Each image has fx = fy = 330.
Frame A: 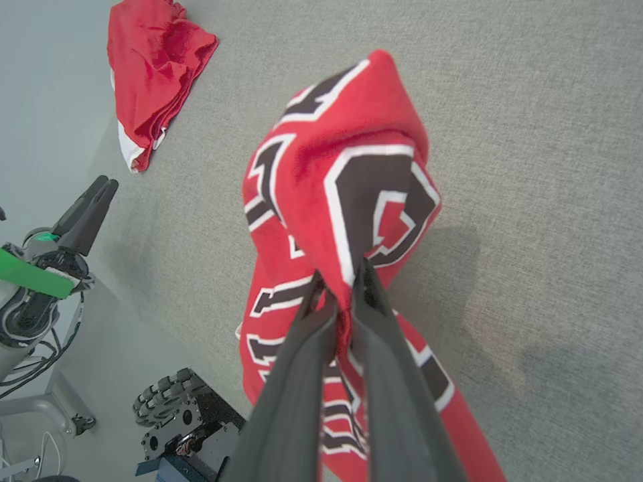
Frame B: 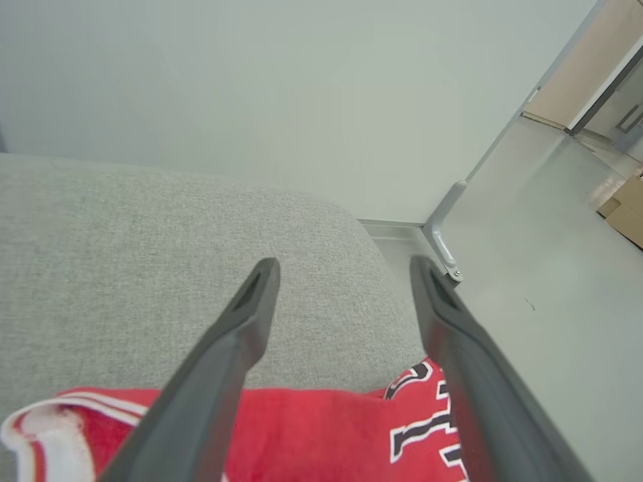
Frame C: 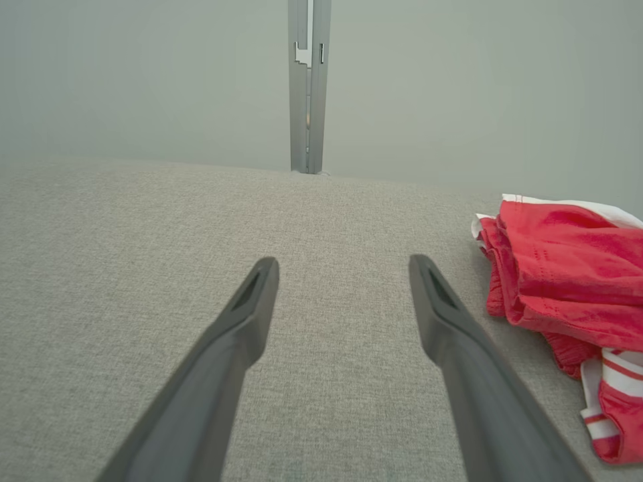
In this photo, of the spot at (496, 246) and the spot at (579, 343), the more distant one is the spot at (496, 246).
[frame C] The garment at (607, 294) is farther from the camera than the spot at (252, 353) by 9.1cm.
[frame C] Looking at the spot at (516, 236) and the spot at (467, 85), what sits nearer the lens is the spot at (516, 236).
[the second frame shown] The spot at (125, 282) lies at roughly 20.7cm from the camera.
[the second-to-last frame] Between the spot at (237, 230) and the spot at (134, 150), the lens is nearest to the spot at (237, 230).
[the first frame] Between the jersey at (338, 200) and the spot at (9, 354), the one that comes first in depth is the jersey at (338, 200).
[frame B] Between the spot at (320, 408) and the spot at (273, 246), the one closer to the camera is the spot at (320, 408).
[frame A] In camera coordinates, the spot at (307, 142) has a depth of 8.6cm.
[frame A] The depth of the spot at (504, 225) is 19.3cm.
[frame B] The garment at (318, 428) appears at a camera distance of 15.2cm.
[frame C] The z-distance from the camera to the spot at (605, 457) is 16.2cm.
